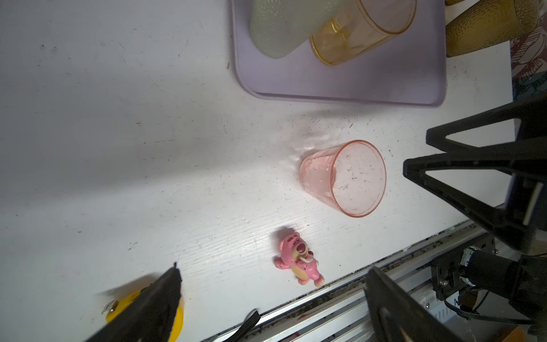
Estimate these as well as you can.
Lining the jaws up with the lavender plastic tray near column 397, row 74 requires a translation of 21.1cm to the right and 7.3cm up.
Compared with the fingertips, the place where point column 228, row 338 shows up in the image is lower.
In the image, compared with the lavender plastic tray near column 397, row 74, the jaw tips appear lower.
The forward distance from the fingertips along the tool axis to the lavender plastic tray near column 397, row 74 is 28.4cm.
